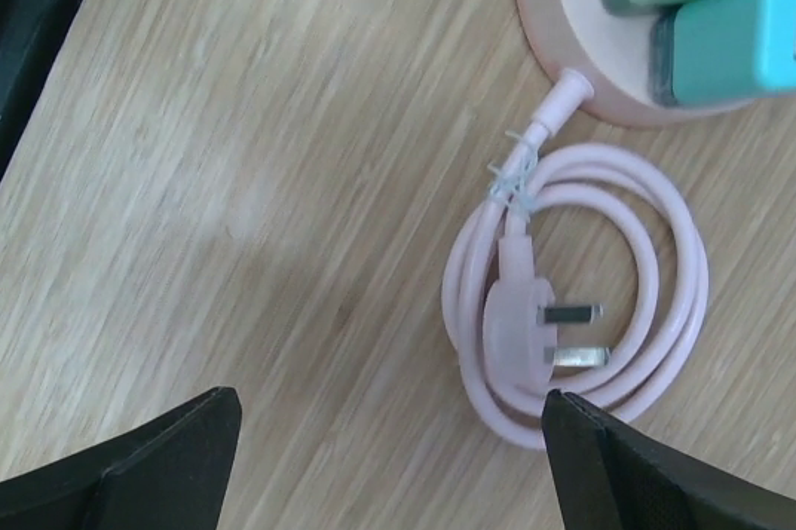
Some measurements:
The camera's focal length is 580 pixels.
### Suppose the picture is shown in a mirror. Does the loose pronged plug at <524, 333> then appear on the left?
yes

### After mirroring the image left-to-right, which would appear higher, the teal plug at <770, 39> or the loose pronged plug at <524, 333>?
the teal plug

### From the camera's view, would pushing the loose pronged plug at <524, 333> on its right side make it slide toward the teal plug at <770, 39>?
no

### Which side of centre, left or right, is the only one the teal plug at <770, 39> is absent from?
left

